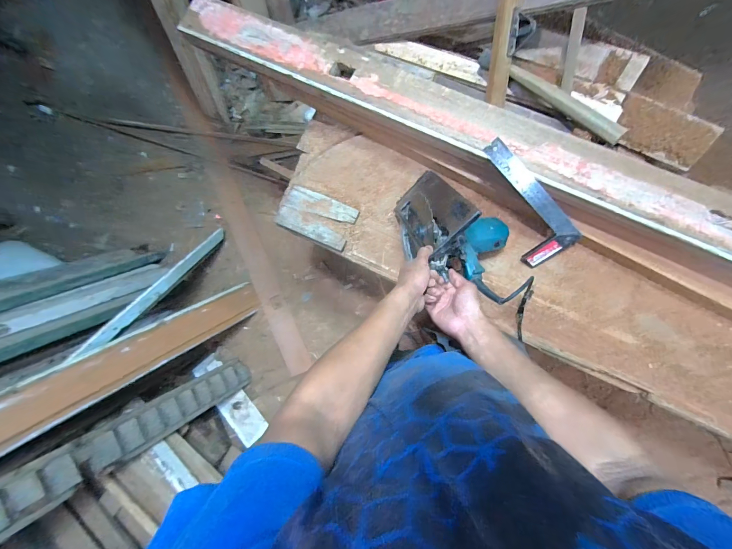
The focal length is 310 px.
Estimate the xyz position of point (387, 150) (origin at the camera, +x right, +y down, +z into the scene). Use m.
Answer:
(0.057, -0.338, 0.854)

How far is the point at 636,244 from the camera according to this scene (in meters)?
0.679

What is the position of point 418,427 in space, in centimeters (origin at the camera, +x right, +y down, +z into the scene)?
(5.2, 15.3, 31.3)

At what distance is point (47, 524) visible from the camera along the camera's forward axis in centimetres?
96.0

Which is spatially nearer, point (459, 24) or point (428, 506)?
point (428, 506)

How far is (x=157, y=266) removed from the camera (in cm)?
145.1

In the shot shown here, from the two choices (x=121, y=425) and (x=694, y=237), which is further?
(x=121, y=425)

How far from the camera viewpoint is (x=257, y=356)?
4.821ft

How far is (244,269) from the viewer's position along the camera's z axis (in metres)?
1.482

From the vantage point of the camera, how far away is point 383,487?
0.241 meters

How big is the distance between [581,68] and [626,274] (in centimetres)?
47.8

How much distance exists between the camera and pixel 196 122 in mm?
1595

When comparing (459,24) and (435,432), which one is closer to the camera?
(435,432)

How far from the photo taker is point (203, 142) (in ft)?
5.389

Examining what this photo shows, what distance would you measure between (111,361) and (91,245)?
1.090 meters

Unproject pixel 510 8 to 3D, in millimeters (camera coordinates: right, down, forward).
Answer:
(286, -528, 622)

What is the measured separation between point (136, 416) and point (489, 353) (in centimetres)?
114.2

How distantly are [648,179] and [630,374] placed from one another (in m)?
0.414

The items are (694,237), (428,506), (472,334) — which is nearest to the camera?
(428,506)

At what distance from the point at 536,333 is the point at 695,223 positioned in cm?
34.6

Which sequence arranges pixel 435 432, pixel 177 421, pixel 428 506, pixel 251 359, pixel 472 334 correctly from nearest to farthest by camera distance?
pixel 428 506 → pixel 435 432 → pixel 472 334 → pixel 177 421 → pixel 251 359

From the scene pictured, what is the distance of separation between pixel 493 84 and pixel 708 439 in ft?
4.766

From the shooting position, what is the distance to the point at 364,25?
31.34 inches
